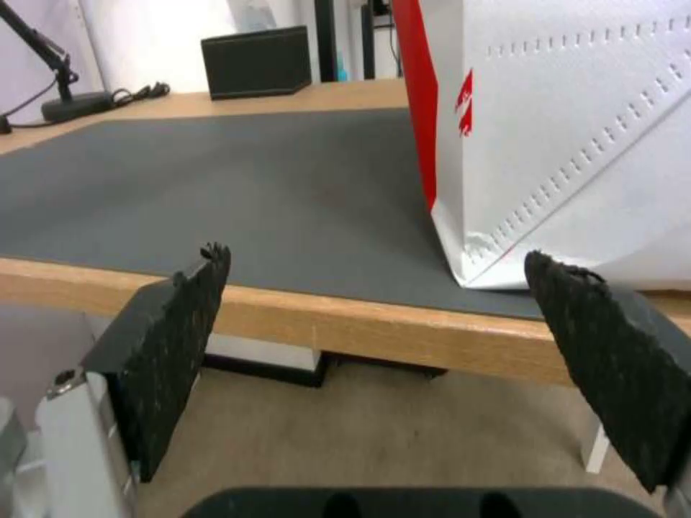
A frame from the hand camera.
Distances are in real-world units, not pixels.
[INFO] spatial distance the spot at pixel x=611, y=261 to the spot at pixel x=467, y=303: 0.078 m
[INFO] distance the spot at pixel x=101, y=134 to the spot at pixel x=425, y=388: 1.005 m
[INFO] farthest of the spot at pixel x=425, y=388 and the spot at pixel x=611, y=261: the spot at pixel x=425, y=388
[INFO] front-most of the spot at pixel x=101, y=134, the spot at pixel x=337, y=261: the spot at pixel x=337, y=261
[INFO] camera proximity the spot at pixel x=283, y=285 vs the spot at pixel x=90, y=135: the spot at pixel x=283, y=285
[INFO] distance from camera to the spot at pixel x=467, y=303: 0.214 m
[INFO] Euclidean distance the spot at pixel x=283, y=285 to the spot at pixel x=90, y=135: 0.597 m
